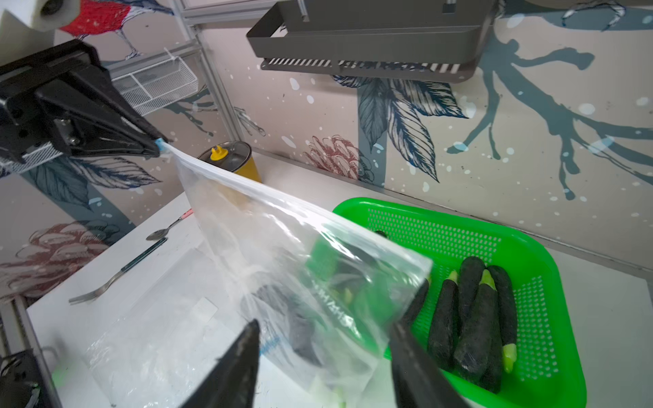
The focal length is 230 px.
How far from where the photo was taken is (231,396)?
0.07 metres

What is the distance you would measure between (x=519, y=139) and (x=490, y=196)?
137mm

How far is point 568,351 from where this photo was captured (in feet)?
0.91

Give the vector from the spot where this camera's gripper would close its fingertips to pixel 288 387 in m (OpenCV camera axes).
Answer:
(-0.060, 0.234, 0.281)

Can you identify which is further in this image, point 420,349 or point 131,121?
point 131,121

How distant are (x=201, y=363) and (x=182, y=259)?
260 mm

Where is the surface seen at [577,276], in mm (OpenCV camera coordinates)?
(472, 131, 426)

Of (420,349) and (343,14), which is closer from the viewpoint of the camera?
(420,349)

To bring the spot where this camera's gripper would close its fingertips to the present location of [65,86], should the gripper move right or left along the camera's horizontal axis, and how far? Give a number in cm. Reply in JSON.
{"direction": "left", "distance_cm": 20.7}

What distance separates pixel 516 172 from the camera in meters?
0.47

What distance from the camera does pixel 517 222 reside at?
52.5cm

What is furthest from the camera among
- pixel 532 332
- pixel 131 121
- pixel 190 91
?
pixel 190 91

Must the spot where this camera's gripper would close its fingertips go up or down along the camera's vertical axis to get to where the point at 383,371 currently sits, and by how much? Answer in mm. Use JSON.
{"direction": "down", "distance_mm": 207}

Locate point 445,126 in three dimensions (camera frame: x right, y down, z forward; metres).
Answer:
(0.262, -0.151, 0.499)

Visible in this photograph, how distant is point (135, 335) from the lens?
0.47 meters

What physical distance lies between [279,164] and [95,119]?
0.63m

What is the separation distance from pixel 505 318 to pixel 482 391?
0.483 ft

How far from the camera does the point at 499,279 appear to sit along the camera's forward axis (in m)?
0.40

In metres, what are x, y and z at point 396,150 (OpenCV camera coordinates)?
(0.188, -0.125, 0.599)

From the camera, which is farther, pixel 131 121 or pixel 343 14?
pixel 343 14

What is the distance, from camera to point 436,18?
36.0 centimetres

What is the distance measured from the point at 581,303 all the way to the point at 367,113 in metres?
0.54

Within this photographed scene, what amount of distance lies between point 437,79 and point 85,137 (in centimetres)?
40.5

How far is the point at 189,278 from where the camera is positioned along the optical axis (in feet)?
1.79

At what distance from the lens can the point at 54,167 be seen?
1.875 feet

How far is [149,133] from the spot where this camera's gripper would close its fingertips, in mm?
234

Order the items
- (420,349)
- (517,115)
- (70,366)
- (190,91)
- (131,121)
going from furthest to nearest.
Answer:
(190,91) > (70,366) > (517,115) > (131,121) > (420,349)
